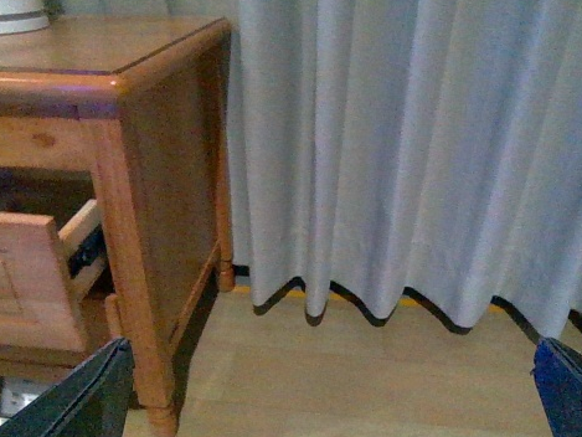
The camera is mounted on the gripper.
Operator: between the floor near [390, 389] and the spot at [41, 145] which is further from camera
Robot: The floor near [390, 389].
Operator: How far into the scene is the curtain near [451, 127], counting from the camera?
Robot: ~760mm.
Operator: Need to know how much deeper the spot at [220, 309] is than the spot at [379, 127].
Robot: ~178mm.
